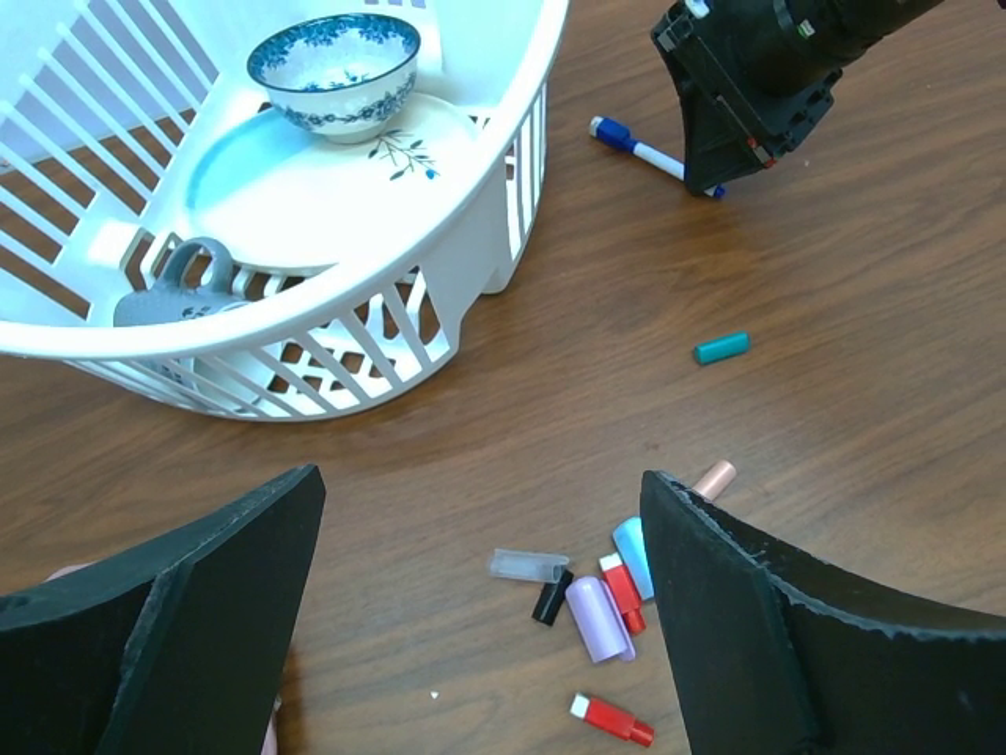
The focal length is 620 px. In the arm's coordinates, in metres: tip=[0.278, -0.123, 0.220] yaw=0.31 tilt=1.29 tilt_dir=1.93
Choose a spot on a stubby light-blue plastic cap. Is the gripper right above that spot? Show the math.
Stubby light-blue plastic cap: pixel (626, 535)
Spot straight below the gripper: (548, 587)
Offset right in the image ≈ 0.042 m
Offset up in the image ≈ 0.025 m
Image right, in the arm's axes = (cos(yaw), sin(yaw)) = (cos(0.31), sin(0.31)) = (0.952, 0.305)
Image up, in the arm's axes = (-sin(yaw), cos(yaw)) = (-0.305, 0.952)
Move = offset right * image right + offset up * image up = 0.042 * (0.952, 0.305) + 0.025 * (-0.305, 0.952) = (0.032, 0.037) m
Goal = tip + move = (0.278, -0.123) + (0.032, 0.037) = (0.310, -0.086) m
Distance to move = sqrt(0.032^2 + 0.037^2) = 0.049 m
Lined up (within 0.02 m)? 0.049 >= 0.02, so no
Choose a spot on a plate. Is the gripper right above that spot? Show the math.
Plate: pixel (299, 203)
Spot straight below the gripper: (548, 587)
Offset right in the image ≈ -0.160 m
Offset up in the image ≈ 0.250 m
Image right, in the arm's axes = (cos(yaw), sin(yaw)) = (cos(0.31), sin(0.31)) = (0.952, 0.305)
Image up, in the arm's axes = (-sin(yaw), cos(yaw)) = (-0.305, 0.952)
Move = offset right * image right + offset up * image up = -0.160 * (0.952, 0.305) + 0.250 * (-0.305, 0.952) = (-0.229, 0.189) m
Goal = tip + move = (0.278, -0.123) + (-0.229, 0.189) = (0.049, 0.066) m
Distance to move = sqrt((-0.229)^2 + 0.189^2) = 0.297 m
Lined up (within 0.02 m)? 0.297 >= 0.02, so no
